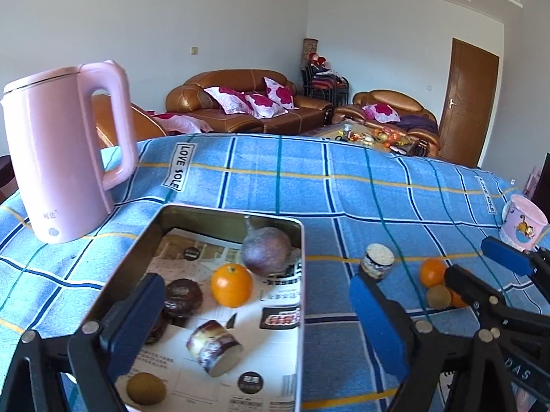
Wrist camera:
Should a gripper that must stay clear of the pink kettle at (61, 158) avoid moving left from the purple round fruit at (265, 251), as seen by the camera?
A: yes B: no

A: yes

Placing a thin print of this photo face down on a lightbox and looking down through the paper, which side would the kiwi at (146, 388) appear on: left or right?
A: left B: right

B: right

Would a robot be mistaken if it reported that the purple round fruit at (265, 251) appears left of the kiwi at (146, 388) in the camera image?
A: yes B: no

A: yes

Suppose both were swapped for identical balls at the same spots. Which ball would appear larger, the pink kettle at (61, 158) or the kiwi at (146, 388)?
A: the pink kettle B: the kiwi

B: the kiwi

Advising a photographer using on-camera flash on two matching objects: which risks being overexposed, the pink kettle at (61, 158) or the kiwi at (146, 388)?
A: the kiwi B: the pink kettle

A: the kiwi

